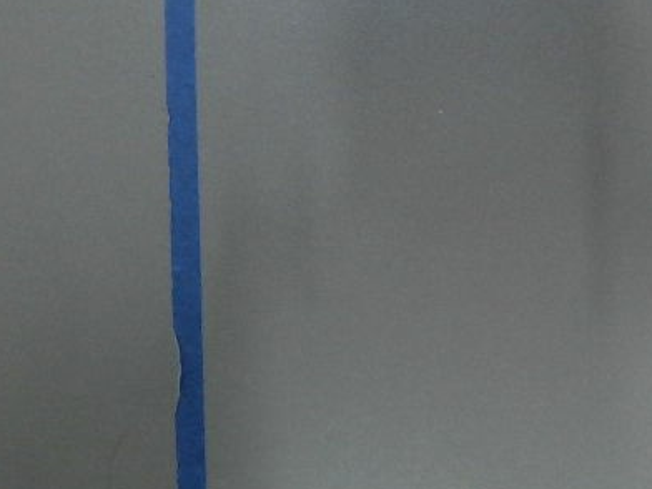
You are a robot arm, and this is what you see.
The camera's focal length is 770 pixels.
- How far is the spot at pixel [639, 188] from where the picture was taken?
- 25.5 centimetres
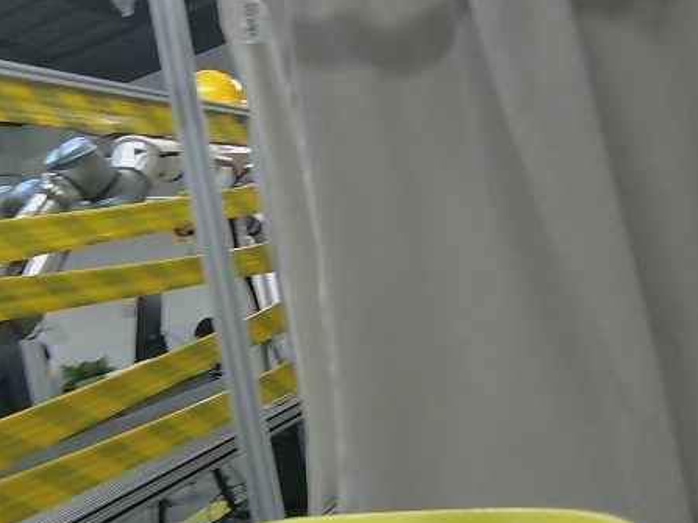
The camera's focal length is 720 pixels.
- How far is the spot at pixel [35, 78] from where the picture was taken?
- 160.2 centimetres
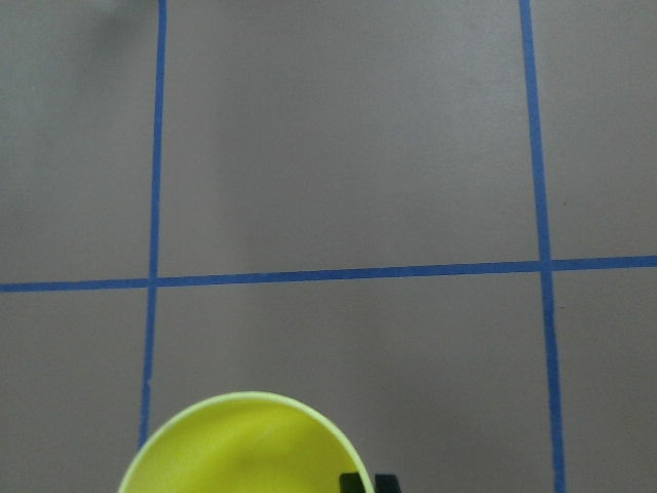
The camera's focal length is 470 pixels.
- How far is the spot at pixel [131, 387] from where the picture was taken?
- 49.2 centimetres
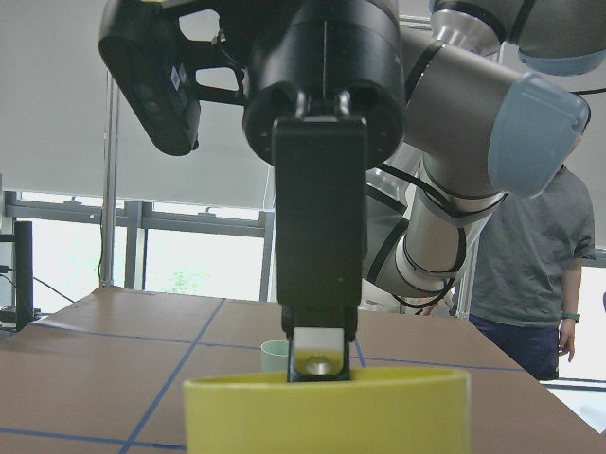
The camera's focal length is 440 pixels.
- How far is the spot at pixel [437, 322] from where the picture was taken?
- 140.8 centimetres
